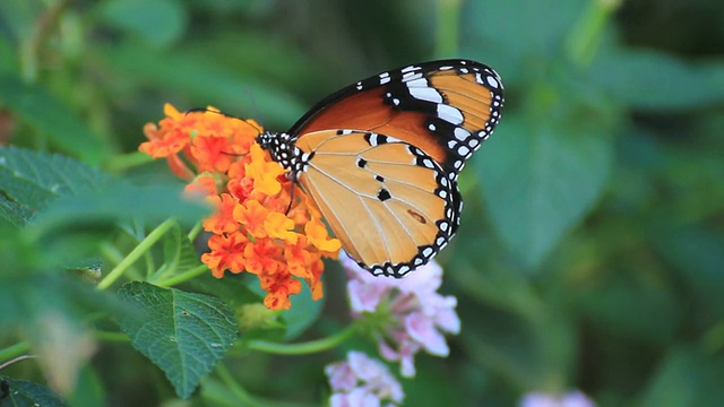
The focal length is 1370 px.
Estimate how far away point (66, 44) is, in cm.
31.2
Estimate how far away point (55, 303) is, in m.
0.166
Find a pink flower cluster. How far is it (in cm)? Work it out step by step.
Location: (404, 311)
Opposite edges: (341, 258), (449, 349)
Size in the image = √((449 − 341)² + (349 − 258)²) = 141 px
Actual size ≈ 2.6 cm
Distance from the camera = focal length × actual size ÷ size in the image = 1370 × 2.6 ÷ 141 = 25.3 cm
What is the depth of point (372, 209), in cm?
25.5
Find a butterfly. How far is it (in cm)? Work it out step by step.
Location: (393, 157)
Opposite edges: (329, 225), (483, 65)
Size in the image = √((483 − 329)² + (225 − 65)²) = 222 px
Actual size ≈ 4.1 cm
Distance from the camera = focal length × actual size ÷ size in the image = 1370 × 4.1 ÷ 222 = 25.3 cm
